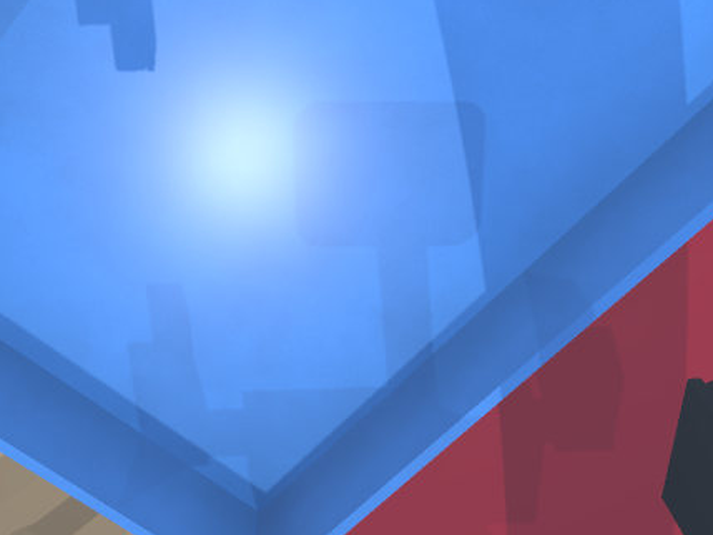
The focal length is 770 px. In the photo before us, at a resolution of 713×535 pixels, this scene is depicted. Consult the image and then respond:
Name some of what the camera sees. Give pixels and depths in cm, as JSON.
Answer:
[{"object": "tray", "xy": [299, 155], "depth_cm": 24.4}]

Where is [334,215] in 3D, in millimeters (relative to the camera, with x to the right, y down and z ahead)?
(-7, -17, 253)

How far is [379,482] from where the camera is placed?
0.831ft

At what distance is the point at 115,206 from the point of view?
24.6cm

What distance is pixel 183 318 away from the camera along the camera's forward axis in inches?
10.44

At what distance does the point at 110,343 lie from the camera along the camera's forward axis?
10.52 inches

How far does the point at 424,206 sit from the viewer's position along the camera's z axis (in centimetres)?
25.5

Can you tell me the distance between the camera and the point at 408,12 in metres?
0.23

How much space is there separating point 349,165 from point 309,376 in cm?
8.1

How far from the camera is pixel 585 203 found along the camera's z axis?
0.26m

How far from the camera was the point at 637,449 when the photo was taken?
0.31m

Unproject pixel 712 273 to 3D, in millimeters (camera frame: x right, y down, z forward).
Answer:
(124, 2, 277)
